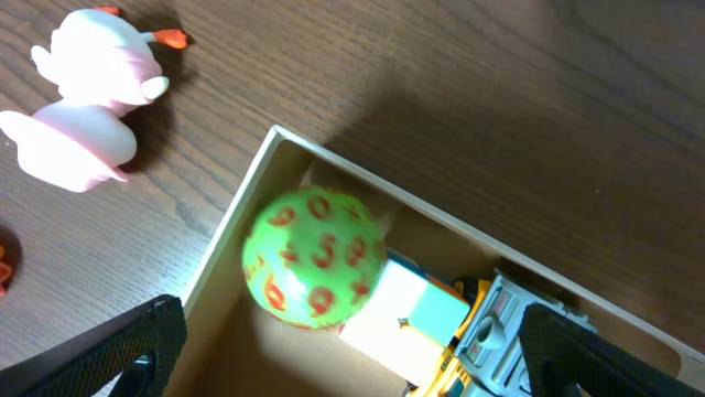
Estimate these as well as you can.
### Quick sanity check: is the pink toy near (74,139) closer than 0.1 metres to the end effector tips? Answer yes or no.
No.

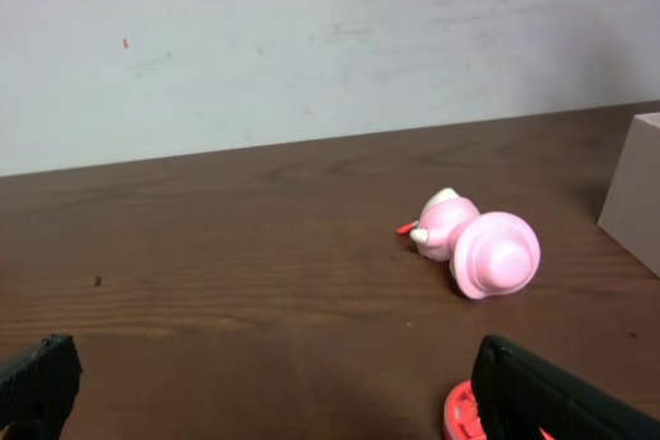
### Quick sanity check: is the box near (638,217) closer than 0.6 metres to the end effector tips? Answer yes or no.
Yes.

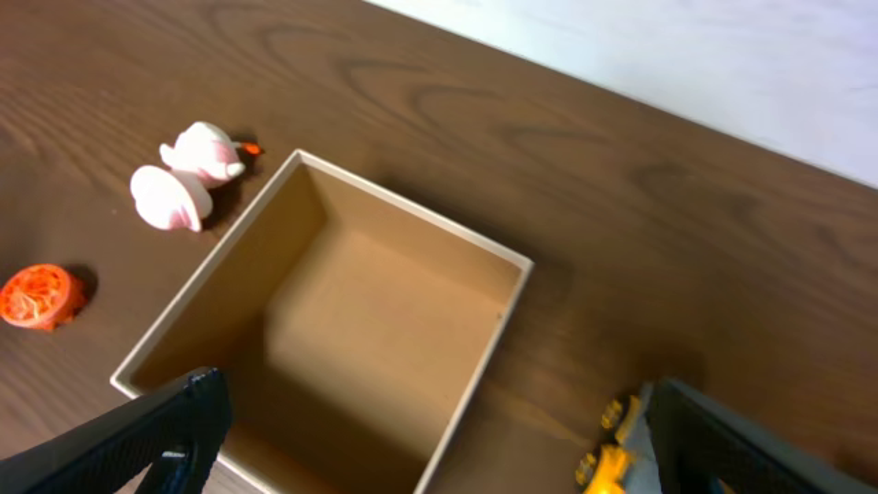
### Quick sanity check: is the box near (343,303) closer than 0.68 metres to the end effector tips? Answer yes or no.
Yes.

